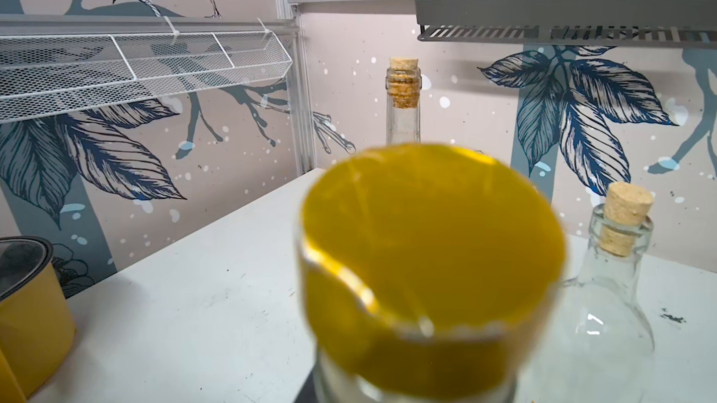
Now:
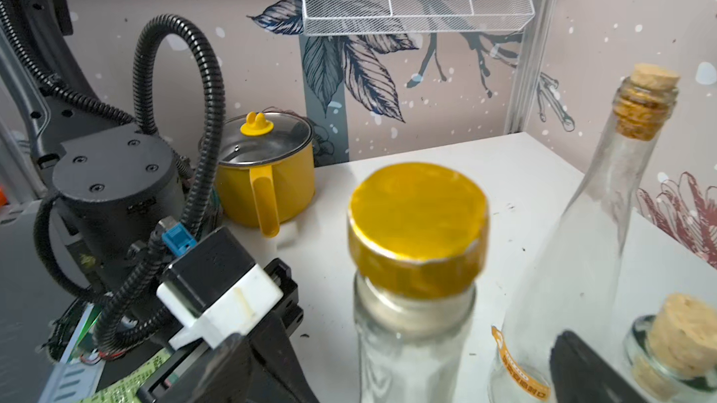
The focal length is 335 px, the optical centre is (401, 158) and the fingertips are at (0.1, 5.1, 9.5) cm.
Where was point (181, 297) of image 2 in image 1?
out of view
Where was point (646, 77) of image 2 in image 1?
[400, 62]
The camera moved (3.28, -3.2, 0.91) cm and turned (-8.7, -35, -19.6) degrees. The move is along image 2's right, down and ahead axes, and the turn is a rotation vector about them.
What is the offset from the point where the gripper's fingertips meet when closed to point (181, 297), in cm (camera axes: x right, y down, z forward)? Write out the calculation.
Same point in image 1: out of view, so can't triangulate
Estimated depth ≈ 15.2 cm
Right of the camera ≈ -10.0 cm
Down from the camera ≈ 5.9 cm
From the fingertips = (right, down, depth) - fingertips = (-10.0, 5.9, 15.2) - (0.1, 5.1, 9.5) = (-10.1, 0.8, 5.7) cm
Between the fingers? no
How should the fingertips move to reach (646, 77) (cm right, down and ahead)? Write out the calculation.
Same point in image 1: (400, 62)
Lens distortion: small, but non-square pixels can throw off triangulation
Estimated depth ≈ 18.0 cm
Right of the camera ≈ 13.2 cm
Down from the camera ≈ -4.1 cm
From the fingertips = (right, down, depth) - fingertips = (13.2, -4.1, 18.0) - (0.1, 5.1, 9.5) = (13.1, -9.2, 8.5) cm
Between the fingers? no
